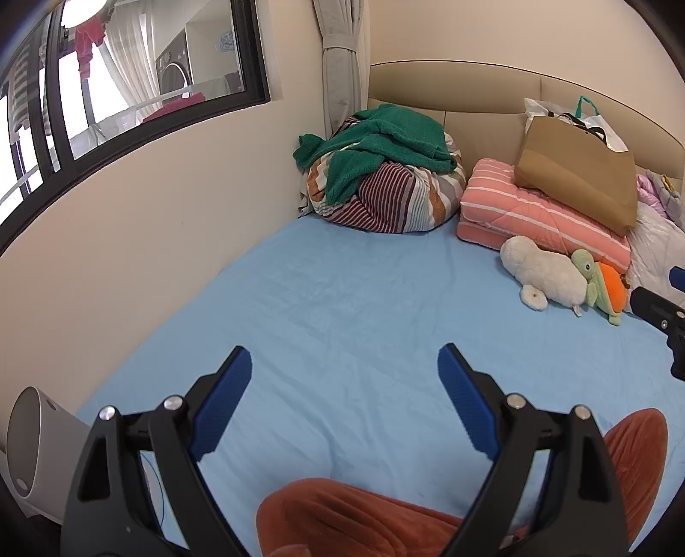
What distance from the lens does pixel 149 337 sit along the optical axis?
0.601 meters

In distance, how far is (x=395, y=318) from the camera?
1.892 ft

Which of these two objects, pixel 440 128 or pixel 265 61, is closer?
pixel 265 61

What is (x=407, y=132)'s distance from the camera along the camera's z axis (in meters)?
0.788

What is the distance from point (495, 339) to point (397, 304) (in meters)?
0.244

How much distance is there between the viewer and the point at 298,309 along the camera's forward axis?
63.4cm

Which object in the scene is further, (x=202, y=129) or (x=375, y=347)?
(x=202, y=129)

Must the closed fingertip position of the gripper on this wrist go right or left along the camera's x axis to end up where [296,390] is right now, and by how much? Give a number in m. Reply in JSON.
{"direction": "left", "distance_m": 0.092}

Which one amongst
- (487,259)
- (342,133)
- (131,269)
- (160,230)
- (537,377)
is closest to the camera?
(537,377)

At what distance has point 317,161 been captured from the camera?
3.024 feet

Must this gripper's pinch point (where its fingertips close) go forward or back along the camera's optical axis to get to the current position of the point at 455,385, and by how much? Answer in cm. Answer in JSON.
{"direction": "back", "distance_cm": 3.4}

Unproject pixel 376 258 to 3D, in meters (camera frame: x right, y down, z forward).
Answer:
(0.093, -0.059, 0.757)

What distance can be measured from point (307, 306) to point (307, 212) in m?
0.518

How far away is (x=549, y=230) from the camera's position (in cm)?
55.6

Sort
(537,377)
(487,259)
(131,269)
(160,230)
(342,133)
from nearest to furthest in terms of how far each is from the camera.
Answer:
(537,377) → (131,269) → (160,230) → (487,259) → (342,133)

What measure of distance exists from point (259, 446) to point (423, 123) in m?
1.099

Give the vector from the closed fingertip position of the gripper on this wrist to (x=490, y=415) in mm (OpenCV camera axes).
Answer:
(48, 10, -62)

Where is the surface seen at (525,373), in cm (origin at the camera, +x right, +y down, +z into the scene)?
(36.3, 19.0, 41.4)

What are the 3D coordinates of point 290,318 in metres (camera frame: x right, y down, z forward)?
(-0.130, 0.094, 0.614)

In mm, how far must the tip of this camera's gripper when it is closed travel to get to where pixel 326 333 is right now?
447

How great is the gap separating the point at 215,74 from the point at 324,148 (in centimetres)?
62.8

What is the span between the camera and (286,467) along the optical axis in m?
0.346

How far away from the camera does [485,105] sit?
0.828 meters

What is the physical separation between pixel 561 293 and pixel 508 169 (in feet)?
1.532

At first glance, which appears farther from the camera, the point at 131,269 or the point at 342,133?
the point at 342,133

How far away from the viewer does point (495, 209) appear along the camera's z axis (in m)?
0.631

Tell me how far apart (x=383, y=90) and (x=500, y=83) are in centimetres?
56.1
